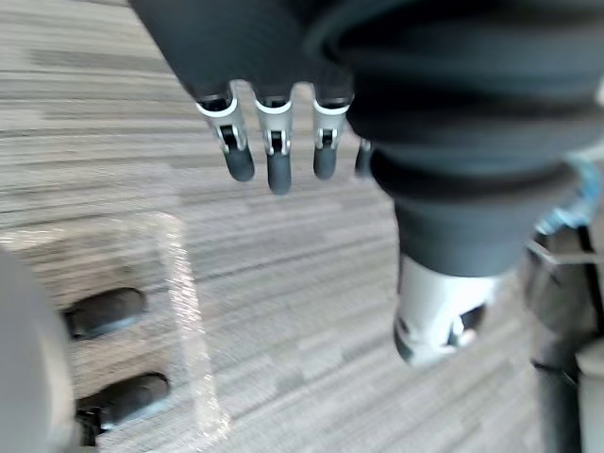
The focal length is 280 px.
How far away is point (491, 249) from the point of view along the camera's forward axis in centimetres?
9.4

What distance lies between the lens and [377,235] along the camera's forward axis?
0.794 m

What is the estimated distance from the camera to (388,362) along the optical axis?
755mm

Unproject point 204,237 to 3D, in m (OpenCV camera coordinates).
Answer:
(-0.217, 0.005, 0.578)

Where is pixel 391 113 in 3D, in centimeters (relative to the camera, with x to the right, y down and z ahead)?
(1.9, -2.9, 6.7)

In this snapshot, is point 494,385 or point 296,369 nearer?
point 296,369

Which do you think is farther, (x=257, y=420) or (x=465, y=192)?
(x=257, y=420)

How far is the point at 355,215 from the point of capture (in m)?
0.766

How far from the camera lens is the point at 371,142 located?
0.247 feet

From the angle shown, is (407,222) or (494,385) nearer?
(407,222)

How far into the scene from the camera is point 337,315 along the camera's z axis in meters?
0.698

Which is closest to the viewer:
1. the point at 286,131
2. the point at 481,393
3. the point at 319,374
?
the point at 286,131

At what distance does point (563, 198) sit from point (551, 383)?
1538 millimetres

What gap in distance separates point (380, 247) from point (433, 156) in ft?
2.444

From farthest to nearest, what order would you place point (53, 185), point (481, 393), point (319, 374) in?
point (481, 393), point (319, 374), point (53, 185)

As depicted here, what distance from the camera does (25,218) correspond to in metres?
0.457

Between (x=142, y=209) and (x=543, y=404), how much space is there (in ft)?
5.031

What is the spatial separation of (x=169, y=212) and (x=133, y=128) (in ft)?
0.569

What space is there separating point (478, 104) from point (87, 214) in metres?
0.610

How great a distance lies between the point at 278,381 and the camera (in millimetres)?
607

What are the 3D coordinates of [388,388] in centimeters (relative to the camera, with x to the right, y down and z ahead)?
(20.1, 40.0, 74.5)

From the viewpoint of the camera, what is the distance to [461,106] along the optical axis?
60 mm

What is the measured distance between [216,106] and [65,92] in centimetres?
59.9
